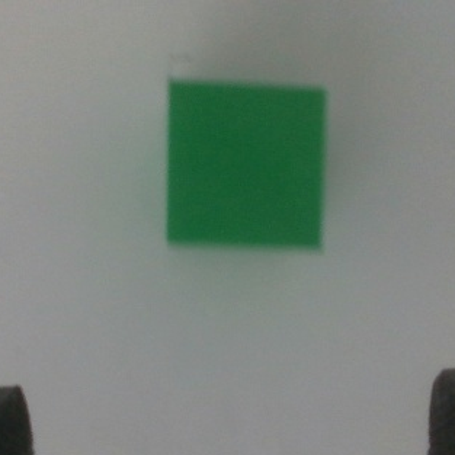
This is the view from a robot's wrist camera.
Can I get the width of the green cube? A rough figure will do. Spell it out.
Five centimetres

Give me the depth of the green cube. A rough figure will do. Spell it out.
Twenty centimetres

